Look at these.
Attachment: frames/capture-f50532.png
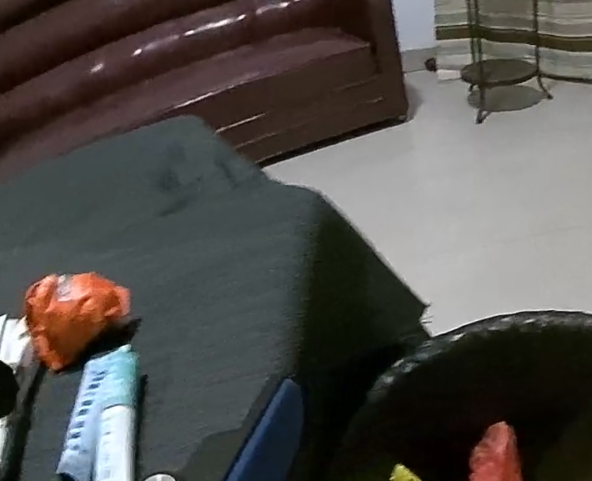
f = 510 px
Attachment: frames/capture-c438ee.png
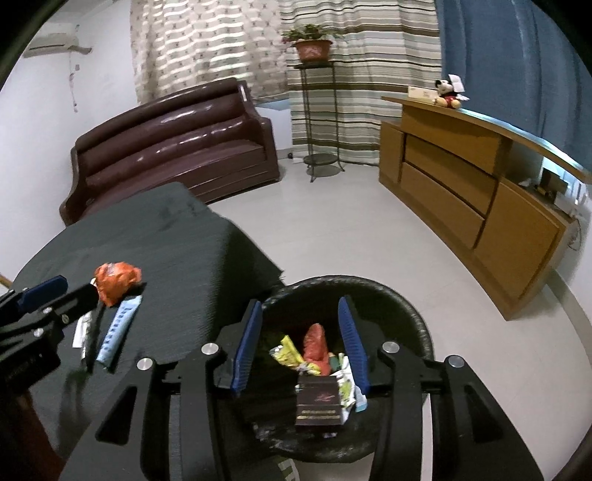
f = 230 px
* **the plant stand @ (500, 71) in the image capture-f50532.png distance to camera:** 172 cm
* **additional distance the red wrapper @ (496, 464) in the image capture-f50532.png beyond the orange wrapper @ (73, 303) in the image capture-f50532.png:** 8 cm
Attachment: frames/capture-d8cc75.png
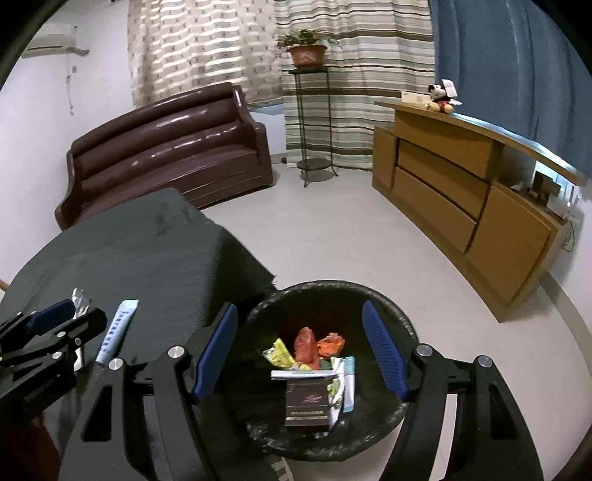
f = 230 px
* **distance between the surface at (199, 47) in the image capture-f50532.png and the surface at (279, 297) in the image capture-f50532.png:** 196 cm
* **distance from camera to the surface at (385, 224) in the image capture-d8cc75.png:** 129 cm
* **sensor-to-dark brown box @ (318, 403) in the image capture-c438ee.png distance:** 23 cm
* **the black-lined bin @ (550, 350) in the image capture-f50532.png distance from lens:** 30 cm
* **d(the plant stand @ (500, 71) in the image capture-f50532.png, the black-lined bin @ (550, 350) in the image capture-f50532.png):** 169 cm
